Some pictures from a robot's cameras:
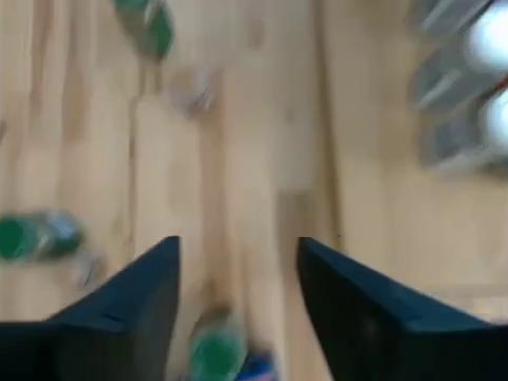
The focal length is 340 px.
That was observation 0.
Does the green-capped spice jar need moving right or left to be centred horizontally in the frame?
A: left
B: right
B: right
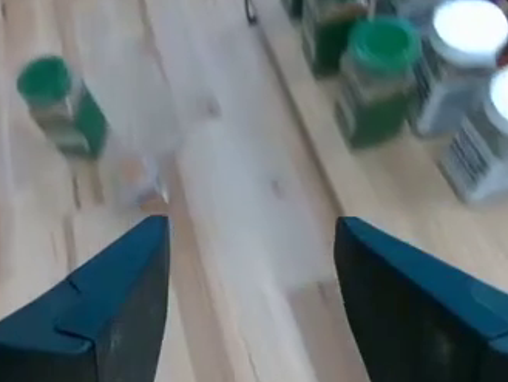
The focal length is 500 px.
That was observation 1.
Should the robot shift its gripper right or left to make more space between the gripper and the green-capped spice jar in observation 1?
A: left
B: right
B: right
